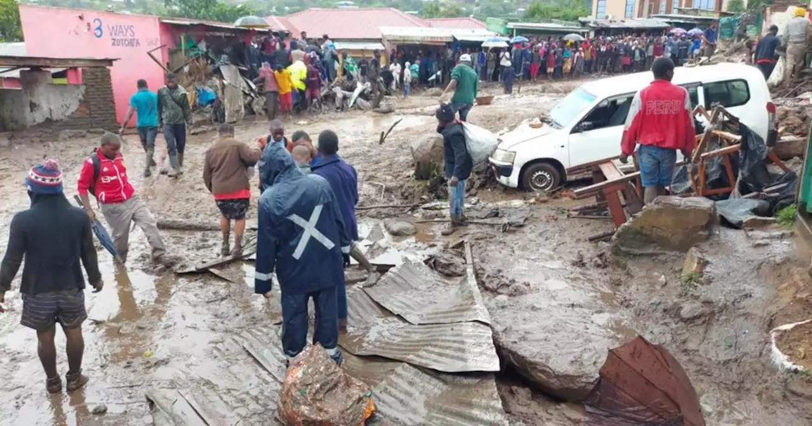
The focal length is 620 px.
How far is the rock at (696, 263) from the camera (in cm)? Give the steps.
Endpoints: (694, 246), (694, 278)
Real size ≈ 28.1 cm
Size in pixels = 278 - 246 = 32 px
Depth = focal length × real size / size in pixels = 620 × 28.1 / 32 = 544.4 cm
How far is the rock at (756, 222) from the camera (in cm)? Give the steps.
Endpoints: (741, 223), (775, 220)
Real size ≈ 32.9 cm
Size in pixels = √((775 - 741)² + (223 - 220)²) = 34 px
Depth = focal length × real size / size in pixels = 620 × 32.9 / 34 = 599.9 cm
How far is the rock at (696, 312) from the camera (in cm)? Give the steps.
Endpoints: (678, 312), (710, 309)
Real size ≈ 25.4 cm
Size in pixels = √((710 - 678)² + (312 - 309)²) = 32 px
Depth = focal length × real size / size in pixels = 620 × 25.4 / 32 = 492.1 cm
